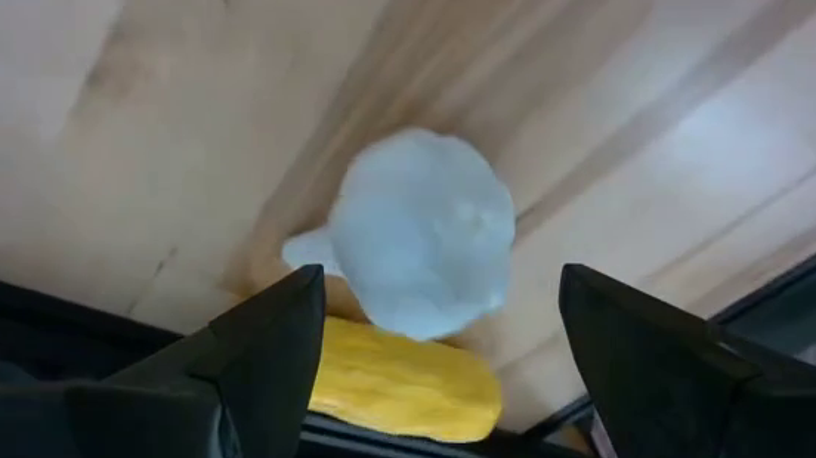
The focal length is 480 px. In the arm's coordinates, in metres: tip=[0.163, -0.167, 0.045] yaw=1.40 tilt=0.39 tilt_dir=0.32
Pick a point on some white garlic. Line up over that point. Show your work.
White garlic: at (425, 254)
Spot straight below the gripper: (430, 249)
Gap right in the picture: about -0.002 m
Gap up in the picture: about -0.002 m
Picture right, in the arm's axes = (cos(yaw), sin(yaw)) = (cos(1.40), sin(1.40)) = (0.170, 0.985)
Picture up, in the arm's axes = (-sin(yaw), cos(yaw)) = (-0.985, 0.170)
Move = gap right * picture right + gap up * picture up = -0.002 * (0.170, 0.985) + (-0.002) * (-0.985, 0.170) = (0.002, -0.002) m
New position = tip + move = (0.163, -0.167) + (0.002, -0.002) = (0.165, -0.169) m
Distance to move = sqrt(0.002^2 + (-0.002)^2) = 0.003 m
Lined up to begin with (within 0.02 m)? 0.003 < 0.02, so yes
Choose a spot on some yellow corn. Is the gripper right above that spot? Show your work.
Yellow corn: at (395, 377)
Spot straight below the gripper: (430, 249)
Gap right in the picture: about -0.007 m
Gap up in the picture: about -0.080 m
Picture right, in the arm's axes = (cos(yaw), sin(yaw)) = (cos(1.40), sin(1.40)) = (0.170, 0.985)
Picture up, in the arm's axes = (-sin(yaw), cos(yaw)) = (-0.985, 0.170)
Move = gap right * picture right + gap up * picture up = -0.007 * (0.170, 0.985) + (-0.080) * (-0.985, 0.170) = (0.078, -0.020) m
New position = tip + move = (0.163, -0.167) + (0.078, -0.020) = (0.241, -0.187) m
Distance to move = sqrt(0.078^2 + (-0.020)^2) = 0.081 m
Lined up (within 0.02 m)? 0.081 >= 0.02, so no
